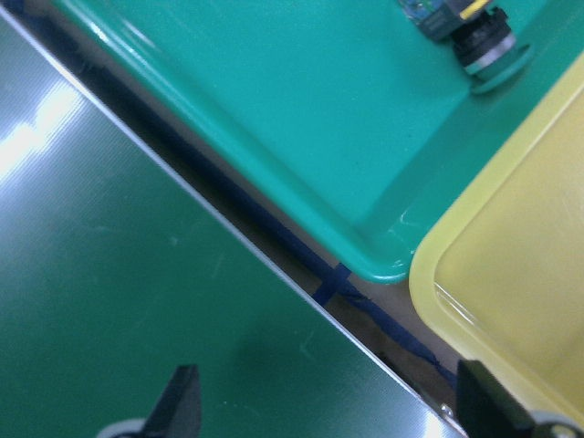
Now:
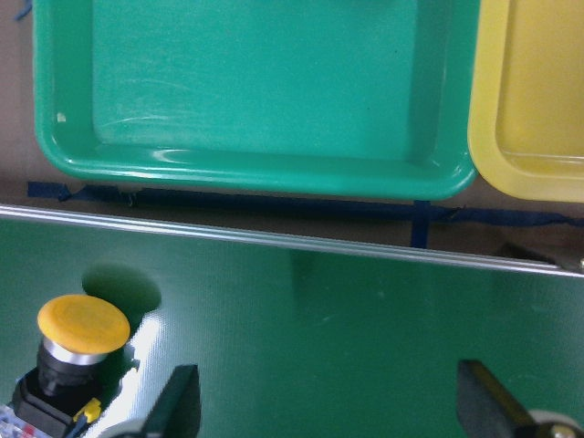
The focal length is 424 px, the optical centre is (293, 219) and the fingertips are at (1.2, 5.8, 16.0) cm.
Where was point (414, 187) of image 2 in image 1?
[349, 252]
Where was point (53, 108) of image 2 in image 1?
out of view
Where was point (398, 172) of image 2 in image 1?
[342, 230]
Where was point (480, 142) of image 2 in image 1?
[428, 255]
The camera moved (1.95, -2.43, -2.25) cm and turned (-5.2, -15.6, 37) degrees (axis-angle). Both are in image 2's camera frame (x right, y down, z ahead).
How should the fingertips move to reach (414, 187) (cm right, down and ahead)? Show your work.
Same point in image 1: (349, 252)
Lens distortion: small
With the camera's turn undone = (349, 252) rotated by (5.2, 15.6, -37) degrees = (463, 135)
Shift in y = 135 - 187 = -52 px
Pixels from centre = 135 - 219 = -84 px
Depth = (focal length * move down - pixels from centre * move ahead) / shift = (424 * (-2.43) - (-84) * (-2.25)) / (-52) = (-1030.32 - 189) / (-52) = -1219.32 / (-52) = 23.4 cm
Right of the camera = (x - centre x) * depth / focal length = (414 - 293) * 23.4 / 424 = 6.7 cm
Down from the camera = (y - centre y) * depth / focal length = (187 - 219) * 23.4 / 424 = -1.8 cm
From the fingertips = (right, down, depth) - fingertips = (6.7, -1.8, 23.4) - (1.2, 5.8, 16.0) = (5.5, -7.6, 7.4) cm
Is that point where the fingertips would close? no
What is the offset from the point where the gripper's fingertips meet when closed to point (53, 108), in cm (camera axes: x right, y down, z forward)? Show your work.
Same point in image 1: out of view, so can't triangulate
Depth by eye ≈ 24.1 cm
Right of the camera = (x - centre x) * depth / focal length = (53 - 293) * 24.1 / 424 = -13.6 cm
Down from the camera = (y - centre y) * depth / focal length = (108 - 219) * 24.1 / 424 = -6.3 cm
From the fingertips = (right, down, depth) - fingertips = (-13.6, -6.3, 24.1) - (1.2, 5.8, 16.0) = (-14.8, -12.1, 8.1) cm
Is that point where the fingertips would close? no
